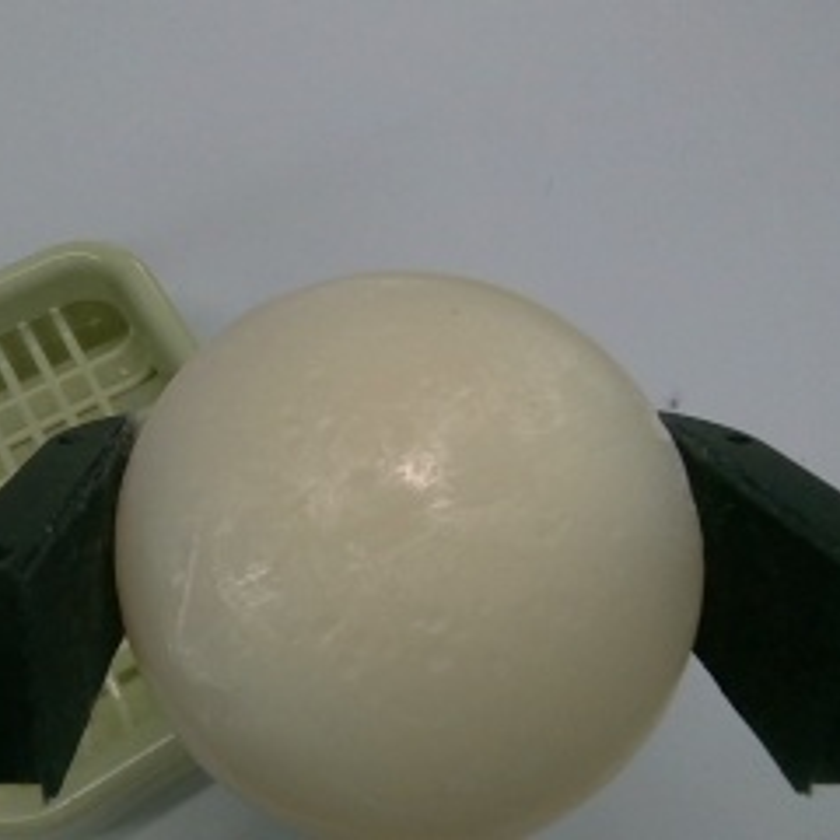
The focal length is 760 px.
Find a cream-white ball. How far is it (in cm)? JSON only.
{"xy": [411, 547], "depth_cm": 7.1}
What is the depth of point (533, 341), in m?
0.080
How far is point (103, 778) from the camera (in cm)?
13.8
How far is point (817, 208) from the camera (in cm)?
24.1
